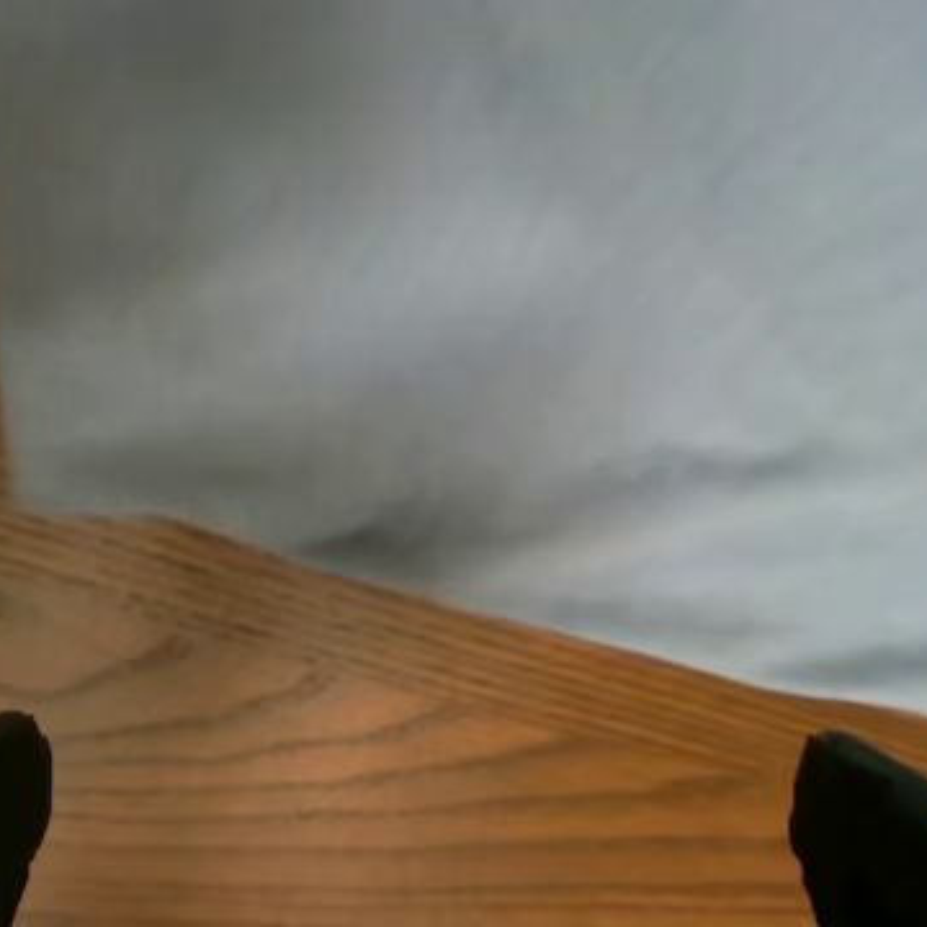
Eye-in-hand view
[INFO] the cloth seen at (673, 323) side relative to gripper (left/right): right
[INFO] fingertip plane to the cloth seen at (673, 323): 3.2 inches
[INFO] the cloth seen at (673, 323) offset above or below gripper aim (wrist camera): up 1.1 inches
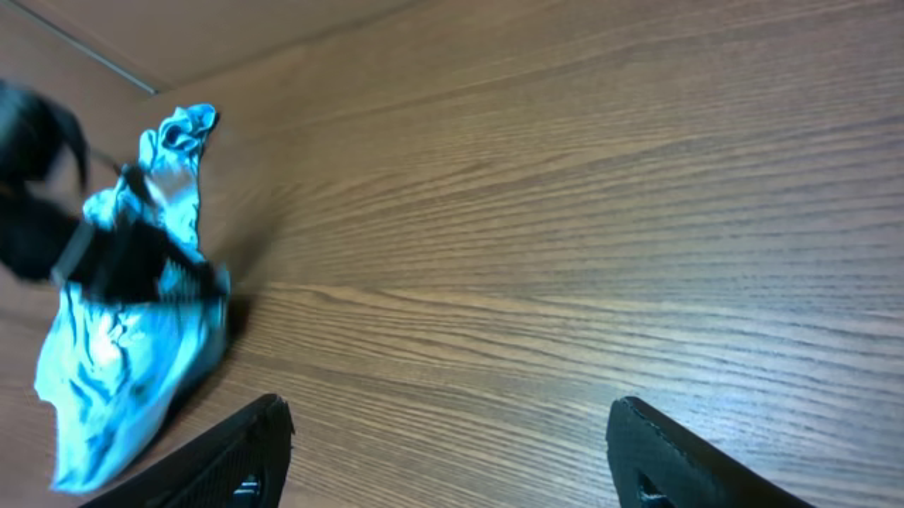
[INFO] the blue cloth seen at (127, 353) side relative to gripper (left/right): left
[INFO] fingertip plane to the blue cloth: 9.8 inches
